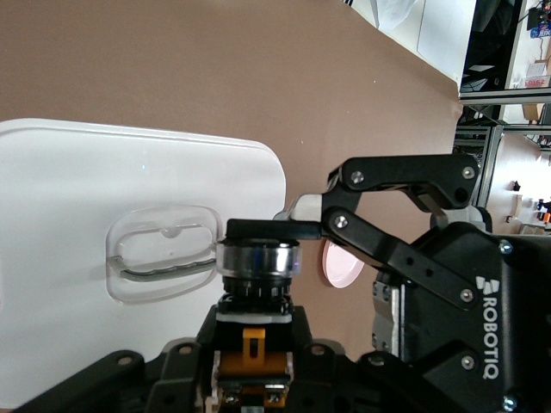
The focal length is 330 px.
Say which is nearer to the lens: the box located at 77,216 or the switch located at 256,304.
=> The switch
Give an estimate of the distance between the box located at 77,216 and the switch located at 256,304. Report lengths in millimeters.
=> Roughly 211 mm
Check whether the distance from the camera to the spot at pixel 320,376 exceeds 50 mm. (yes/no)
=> Yes
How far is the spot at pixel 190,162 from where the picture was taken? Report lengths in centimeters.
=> Roughly 33.4 cm
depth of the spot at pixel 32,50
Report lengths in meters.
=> Roughly 0.350 m
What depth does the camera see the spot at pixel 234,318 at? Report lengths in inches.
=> Roughly 4.9 in
